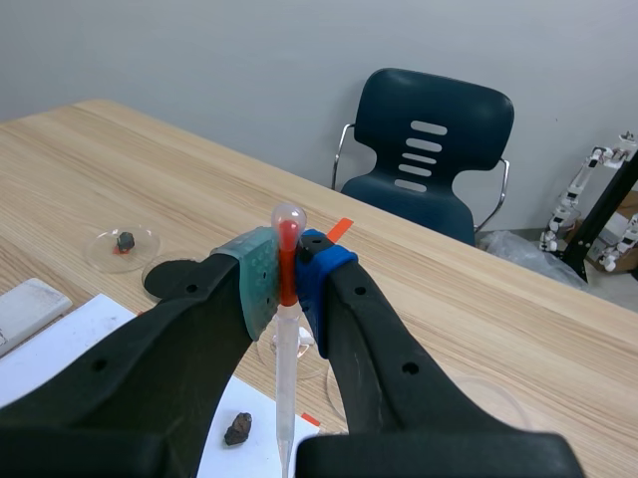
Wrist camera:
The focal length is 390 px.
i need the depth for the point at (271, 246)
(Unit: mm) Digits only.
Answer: 115
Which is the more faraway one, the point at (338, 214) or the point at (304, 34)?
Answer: point at (304, 34)
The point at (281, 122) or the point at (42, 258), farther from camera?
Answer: point at (281, 122)
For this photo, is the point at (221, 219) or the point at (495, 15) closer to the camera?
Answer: point at (221, 219)
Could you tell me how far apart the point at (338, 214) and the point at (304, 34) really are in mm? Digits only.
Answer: 662
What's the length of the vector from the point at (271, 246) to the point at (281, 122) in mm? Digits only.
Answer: 1166
